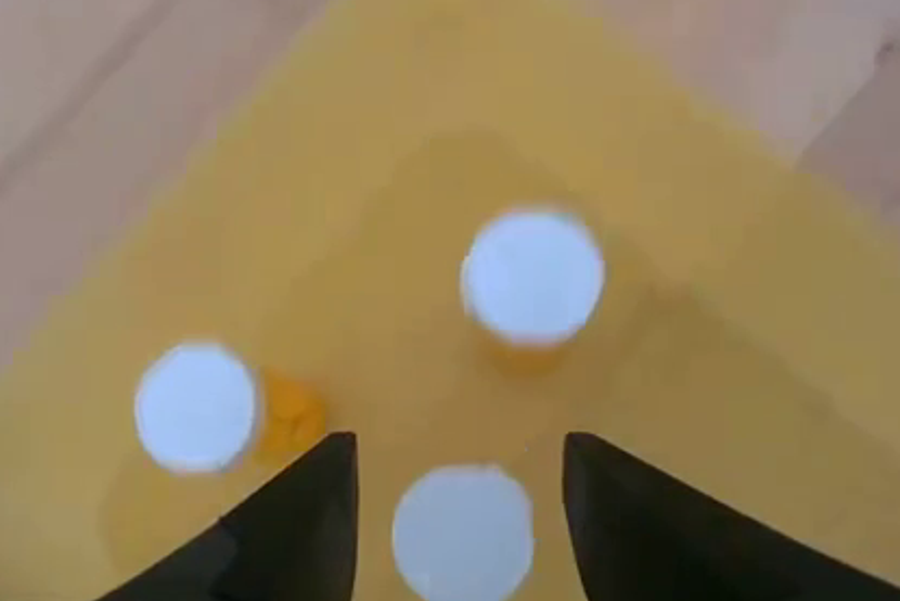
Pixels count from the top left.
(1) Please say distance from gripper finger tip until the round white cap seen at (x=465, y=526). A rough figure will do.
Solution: Estimated at 0.02 m.
